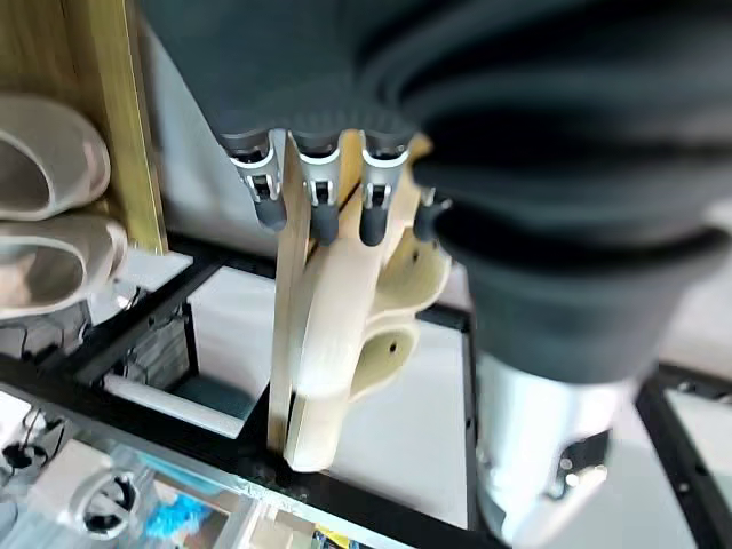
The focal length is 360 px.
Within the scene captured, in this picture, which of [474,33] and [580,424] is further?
[580,424]

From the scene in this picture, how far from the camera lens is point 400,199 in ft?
0.647

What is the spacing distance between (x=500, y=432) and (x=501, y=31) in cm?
9.2

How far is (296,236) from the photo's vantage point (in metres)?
0.169

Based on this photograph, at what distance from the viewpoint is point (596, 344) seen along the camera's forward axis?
0.211 ft

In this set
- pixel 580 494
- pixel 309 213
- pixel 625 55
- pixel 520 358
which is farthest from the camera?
pixel 309 213

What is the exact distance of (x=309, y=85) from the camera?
0.067m

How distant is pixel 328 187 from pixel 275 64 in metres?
0.068

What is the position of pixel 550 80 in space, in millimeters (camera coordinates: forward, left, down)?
(47, -23, -28)

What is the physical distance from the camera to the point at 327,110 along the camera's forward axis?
0.074 meters

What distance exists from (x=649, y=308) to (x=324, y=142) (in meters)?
0.092

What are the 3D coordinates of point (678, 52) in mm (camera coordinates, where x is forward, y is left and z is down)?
(41, -36, -29)

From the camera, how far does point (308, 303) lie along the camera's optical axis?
0.174 meters

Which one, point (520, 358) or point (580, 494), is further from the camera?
point (580, 494)

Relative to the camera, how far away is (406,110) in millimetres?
67

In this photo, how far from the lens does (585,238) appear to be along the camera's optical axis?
5.6 cm

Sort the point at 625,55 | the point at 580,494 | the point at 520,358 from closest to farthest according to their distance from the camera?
1. the point at 625,55
2. the point at 520,358
3. the point at 580,494

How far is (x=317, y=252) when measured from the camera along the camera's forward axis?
0.175 m

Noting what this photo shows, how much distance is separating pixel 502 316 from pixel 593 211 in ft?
0.083

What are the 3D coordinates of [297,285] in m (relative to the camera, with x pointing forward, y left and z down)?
(0.178, 0.038, -0.006)

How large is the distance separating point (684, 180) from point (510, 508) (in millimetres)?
120

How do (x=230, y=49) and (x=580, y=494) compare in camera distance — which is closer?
(x=230, y=49)

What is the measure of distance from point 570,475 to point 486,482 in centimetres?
2.8
